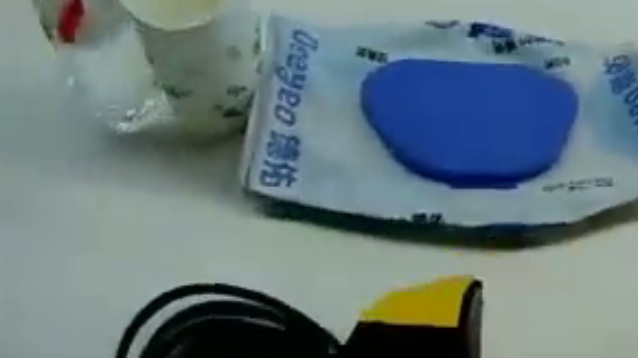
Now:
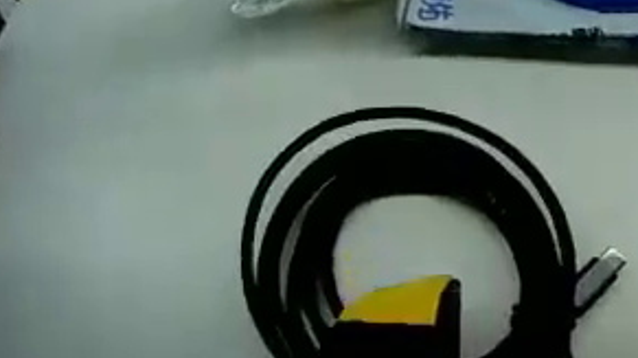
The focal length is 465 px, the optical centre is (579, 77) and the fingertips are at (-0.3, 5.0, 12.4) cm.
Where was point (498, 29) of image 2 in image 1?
[338, 207]
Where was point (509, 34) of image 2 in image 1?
[348, 213]
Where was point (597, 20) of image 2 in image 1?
[442, 202]
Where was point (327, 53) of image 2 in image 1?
[178, 197]
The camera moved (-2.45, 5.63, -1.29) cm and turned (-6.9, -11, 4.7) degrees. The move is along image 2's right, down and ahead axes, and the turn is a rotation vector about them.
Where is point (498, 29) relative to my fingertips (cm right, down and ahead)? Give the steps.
In image 1: (338, 207)
Lens distortion: too large to triangulate
Estimated depth ~ 19.2 cm
Right of the camera = (x - centre x) * depth / focal length = (498 - 579) * 19.2 / 465 = -3.3 cm
Down from the camera = (y - centre y) * depth / focal length = (29 - 77) * 19.2 / 465 = -2.0 cm
From the fingertips = (right, down, depth) - fingertips = (-3.3, -2.0, 19.2) - (-0.3, 5.0, 12.4) = (-3.0, -7.0, 6.8) cm
Between the fingers? no
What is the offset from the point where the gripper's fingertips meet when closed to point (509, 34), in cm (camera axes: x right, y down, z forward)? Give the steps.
In image 1: (348, 213)
Lens distortion: too large to triangulate
Estimated depth ~ 19.2 cm
Right of the camera = (x - centre x) * depth / focal length = (509 - 579) * 19.2 / 465 = -2.9 cm
Down from the camera = (y - centre y) * depth / focal length = (34 - 77) * 19.2 / 465 = -1.8 cm
From the fingertips = (right, down, depth) - fingertips = (-2.9, -1.8, 19.2) - (-0.3, 5.0, 12.4) = (-2.6, -6.8, 6.8) cm
Between the fingers? no
